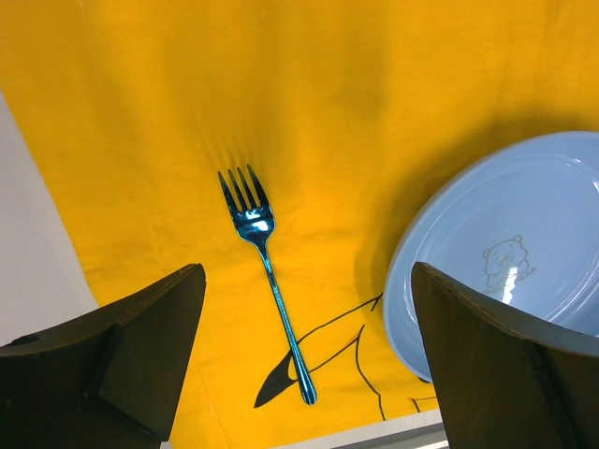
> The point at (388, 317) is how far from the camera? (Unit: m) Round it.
about 0.24 meters
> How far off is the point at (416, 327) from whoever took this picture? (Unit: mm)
about 266 millimeters
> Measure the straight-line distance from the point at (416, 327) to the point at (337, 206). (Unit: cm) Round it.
about 11 centimeters
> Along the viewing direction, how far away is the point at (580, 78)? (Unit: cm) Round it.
about 21 centimeters
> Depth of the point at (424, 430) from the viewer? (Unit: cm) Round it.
about 35 centimeters
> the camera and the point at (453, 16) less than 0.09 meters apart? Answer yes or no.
no
